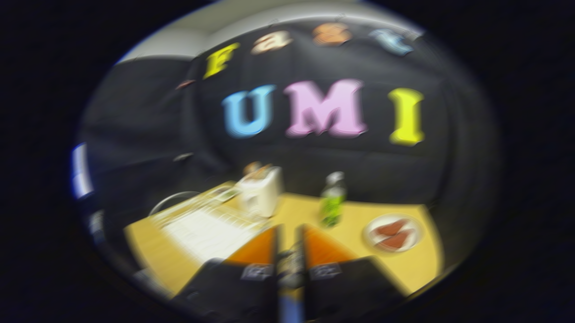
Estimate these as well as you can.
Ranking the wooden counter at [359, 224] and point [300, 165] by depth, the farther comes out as point [300, 165].
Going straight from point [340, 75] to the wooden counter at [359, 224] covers seventy-three centimetres.
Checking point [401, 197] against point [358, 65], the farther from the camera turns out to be point [401, 197].
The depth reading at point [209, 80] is seventy-five centimetres.
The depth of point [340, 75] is fifty-two centimetres.
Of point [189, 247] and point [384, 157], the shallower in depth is point [189, 247].
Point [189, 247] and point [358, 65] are one hundred eight centimetres apart.
